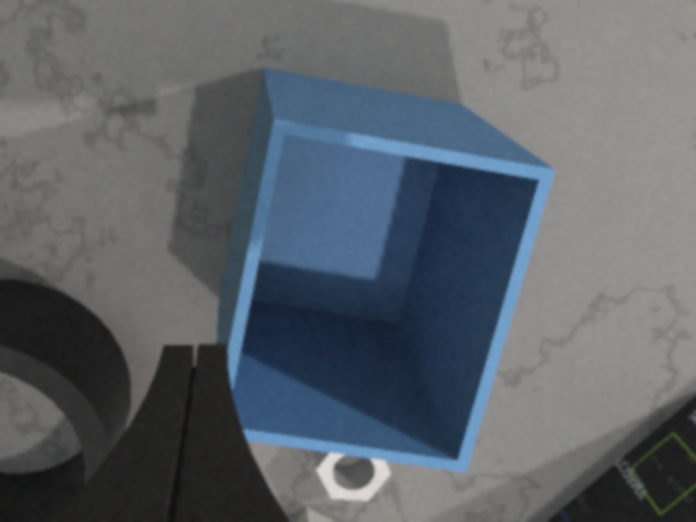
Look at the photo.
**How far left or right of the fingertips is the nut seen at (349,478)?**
right by 5.3 centimeters

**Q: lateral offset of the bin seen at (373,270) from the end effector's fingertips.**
right by 6.0 centimeters

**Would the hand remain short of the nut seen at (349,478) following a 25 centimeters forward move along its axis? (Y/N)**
N

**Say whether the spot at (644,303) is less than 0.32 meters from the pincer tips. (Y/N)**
Y

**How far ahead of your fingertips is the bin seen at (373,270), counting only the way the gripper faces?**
11.6 centimeters

